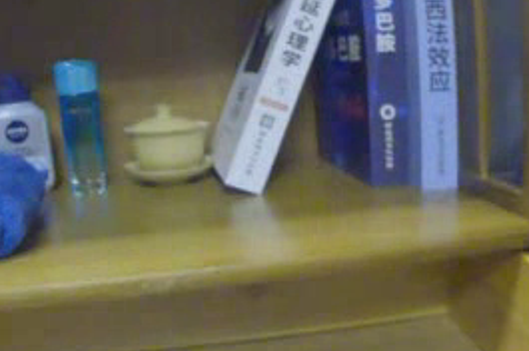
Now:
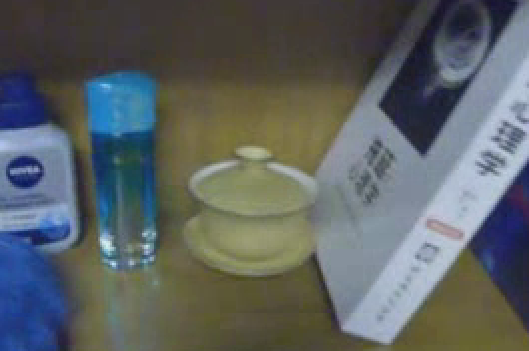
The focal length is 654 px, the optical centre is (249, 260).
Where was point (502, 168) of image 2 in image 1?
[298, 60]
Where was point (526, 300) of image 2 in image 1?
[357, 164]
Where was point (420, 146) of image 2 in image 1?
[256, 71]
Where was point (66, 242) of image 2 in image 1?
[47, 182]
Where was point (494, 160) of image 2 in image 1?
[292, 56]
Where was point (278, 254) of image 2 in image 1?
[186, 164]
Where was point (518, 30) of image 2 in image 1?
out of view
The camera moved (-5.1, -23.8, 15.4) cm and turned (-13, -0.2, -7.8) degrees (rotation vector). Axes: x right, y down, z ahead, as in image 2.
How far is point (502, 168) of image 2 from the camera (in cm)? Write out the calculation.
Match in image 1: (298, 60)
Lens distortion: too large to triangulate
Depth ≈ 30.4 cm
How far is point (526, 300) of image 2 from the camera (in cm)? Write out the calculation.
Match in image 1: (357, 164)
Lens distortion: too large to triangulate
Depth ≈ 38.1 cm
